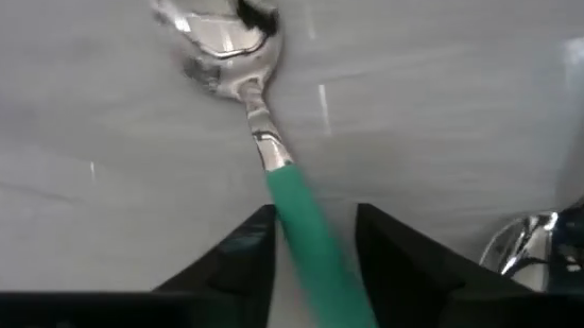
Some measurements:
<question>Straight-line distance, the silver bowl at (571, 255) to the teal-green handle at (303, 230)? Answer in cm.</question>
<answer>About 6.6 centimetres</answer>
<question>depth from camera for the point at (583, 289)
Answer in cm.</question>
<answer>About 8.5 centimetres</answer>
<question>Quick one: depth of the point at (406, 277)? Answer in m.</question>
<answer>About 0.071 metres</answer>
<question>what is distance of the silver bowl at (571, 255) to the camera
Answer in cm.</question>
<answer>About 8.6 centimetres</answer>
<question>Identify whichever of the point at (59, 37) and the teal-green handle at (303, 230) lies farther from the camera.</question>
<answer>The point at (59, 37)</answer>
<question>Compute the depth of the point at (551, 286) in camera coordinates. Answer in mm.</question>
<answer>About 87 millimetres</answer>
